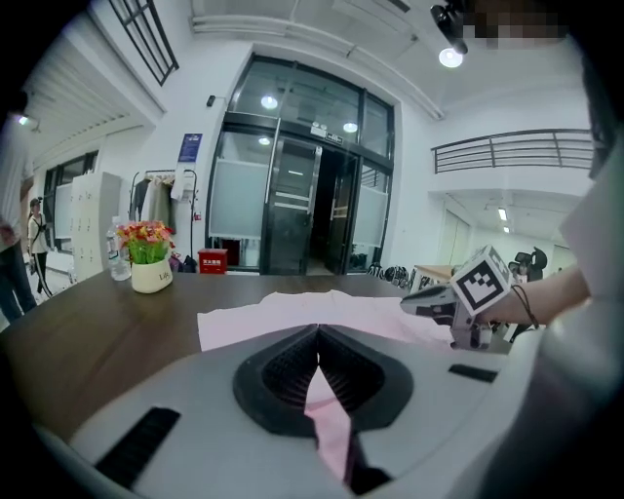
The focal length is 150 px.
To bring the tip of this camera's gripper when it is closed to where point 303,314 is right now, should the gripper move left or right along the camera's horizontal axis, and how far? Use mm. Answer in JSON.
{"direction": "left", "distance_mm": 33}

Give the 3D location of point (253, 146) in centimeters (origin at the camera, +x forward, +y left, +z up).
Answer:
(204.4, 102.3, 175.3)

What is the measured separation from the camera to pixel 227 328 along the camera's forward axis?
0.229 m

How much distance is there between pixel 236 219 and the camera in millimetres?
2208

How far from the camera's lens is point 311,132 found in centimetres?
215.8

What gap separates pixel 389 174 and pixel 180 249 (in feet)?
13.896

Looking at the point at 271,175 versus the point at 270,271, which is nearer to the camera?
the point at 271,175

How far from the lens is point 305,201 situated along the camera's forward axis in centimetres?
247.6

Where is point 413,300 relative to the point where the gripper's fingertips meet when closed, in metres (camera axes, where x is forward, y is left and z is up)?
(0.132, -0.181, -0.040)

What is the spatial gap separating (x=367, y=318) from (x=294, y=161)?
2.628 m

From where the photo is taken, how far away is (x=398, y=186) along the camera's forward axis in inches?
109.91

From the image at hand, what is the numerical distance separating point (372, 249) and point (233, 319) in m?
3.475

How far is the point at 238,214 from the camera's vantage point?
2203 mm

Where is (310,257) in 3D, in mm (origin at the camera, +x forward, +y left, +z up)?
(3184, 88, -131)

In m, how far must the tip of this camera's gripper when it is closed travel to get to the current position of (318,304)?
0.287

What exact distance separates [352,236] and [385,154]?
2209mm

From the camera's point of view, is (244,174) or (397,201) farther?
(397,201)

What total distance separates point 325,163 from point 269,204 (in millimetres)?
1385

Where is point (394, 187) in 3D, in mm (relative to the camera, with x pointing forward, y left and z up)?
(2894, -1770, 1429)

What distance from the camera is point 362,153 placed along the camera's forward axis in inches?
100.00

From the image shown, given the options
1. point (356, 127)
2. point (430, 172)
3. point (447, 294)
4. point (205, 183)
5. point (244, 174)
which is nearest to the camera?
point (447, 294)

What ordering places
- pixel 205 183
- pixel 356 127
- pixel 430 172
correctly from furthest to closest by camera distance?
1. pixel 430 172
2. pixel 356 127
3. pixel 205 183

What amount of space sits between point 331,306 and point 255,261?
2.373 meters

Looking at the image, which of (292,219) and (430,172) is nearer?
(292,219)

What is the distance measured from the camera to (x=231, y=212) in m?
2.162

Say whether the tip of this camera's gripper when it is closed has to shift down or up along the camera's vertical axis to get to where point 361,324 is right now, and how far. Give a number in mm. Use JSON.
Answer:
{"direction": "down", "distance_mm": 111}

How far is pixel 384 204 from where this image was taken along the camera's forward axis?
3.091 meters
